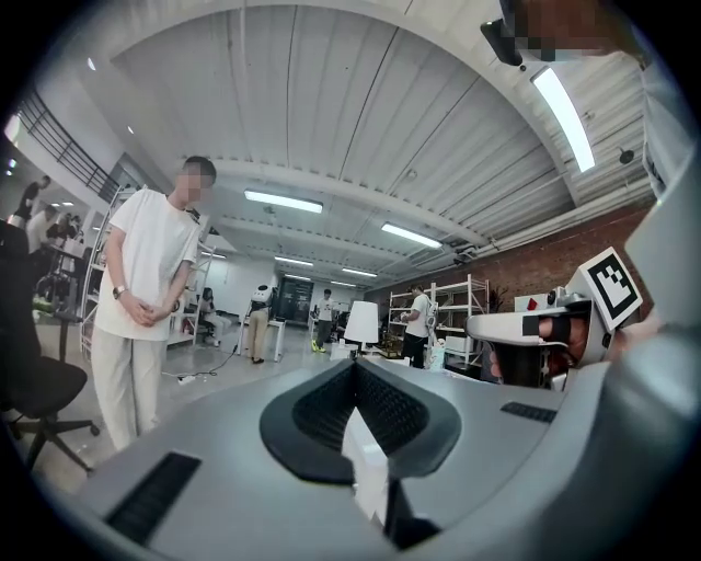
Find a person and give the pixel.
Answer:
(137, 319)

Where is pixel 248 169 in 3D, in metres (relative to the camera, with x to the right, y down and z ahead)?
(-1.424, -1.497, 1.800)

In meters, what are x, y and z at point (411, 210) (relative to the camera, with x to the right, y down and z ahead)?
(0.920, -1.055, 2.395)

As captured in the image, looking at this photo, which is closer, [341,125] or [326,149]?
[341,125]

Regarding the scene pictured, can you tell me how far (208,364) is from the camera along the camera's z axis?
6.019 feet

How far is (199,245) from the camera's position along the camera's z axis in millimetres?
2308

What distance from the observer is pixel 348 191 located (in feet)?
7.047

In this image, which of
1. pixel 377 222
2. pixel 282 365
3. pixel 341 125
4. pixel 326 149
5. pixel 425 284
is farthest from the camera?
pixel 425 284

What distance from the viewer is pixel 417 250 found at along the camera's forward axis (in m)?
3.987

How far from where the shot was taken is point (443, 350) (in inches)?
34.96

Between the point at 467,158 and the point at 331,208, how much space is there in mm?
2231

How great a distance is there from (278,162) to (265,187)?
0.679m

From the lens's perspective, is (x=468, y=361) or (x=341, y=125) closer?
(x=341, y=125)

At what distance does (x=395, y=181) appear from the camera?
2040mm

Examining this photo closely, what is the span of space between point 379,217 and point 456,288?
2.155 m

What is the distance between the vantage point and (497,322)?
120mm

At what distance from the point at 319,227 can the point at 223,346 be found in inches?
130.60

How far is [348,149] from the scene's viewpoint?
1.640m
